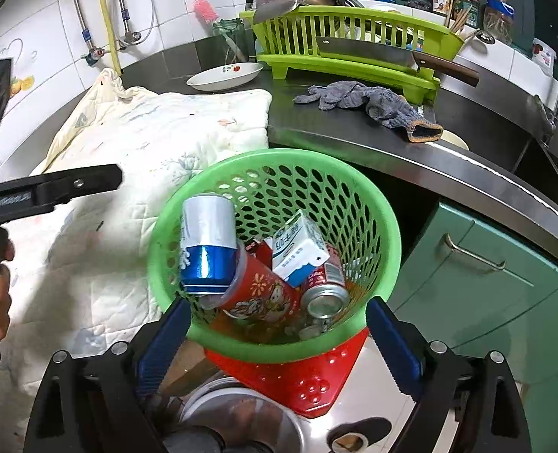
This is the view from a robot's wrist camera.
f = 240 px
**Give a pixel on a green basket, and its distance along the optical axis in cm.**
column 277, row 165, 32.9 centimeters

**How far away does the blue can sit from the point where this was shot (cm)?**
24.4

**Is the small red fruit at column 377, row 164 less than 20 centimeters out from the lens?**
Small red fruit not found

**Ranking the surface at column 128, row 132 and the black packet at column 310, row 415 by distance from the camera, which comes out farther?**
No black packet visible

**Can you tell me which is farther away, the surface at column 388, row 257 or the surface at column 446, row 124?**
surface at column 446, row 124

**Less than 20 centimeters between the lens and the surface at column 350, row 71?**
No

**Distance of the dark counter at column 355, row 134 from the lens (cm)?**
28.9

